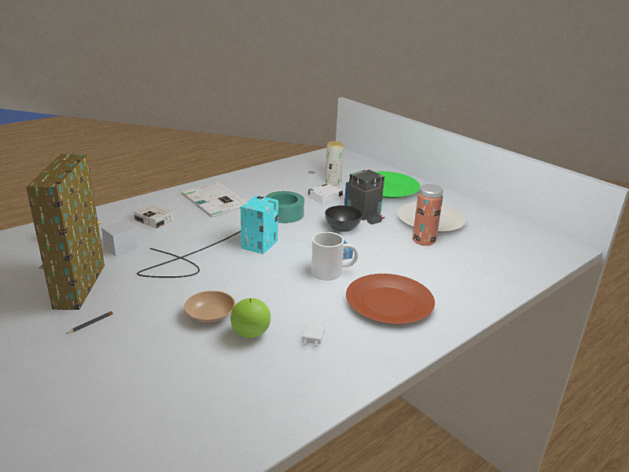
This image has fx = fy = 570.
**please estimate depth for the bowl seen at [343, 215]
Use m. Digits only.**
1.60

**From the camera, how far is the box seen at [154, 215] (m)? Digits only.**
1.54

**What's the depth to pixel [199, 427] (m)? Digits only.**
0.93

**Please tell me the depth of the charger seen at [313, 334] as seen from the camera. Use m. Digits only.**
1.13

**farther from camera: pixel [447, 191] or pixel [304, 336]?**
pixel [447, 191]

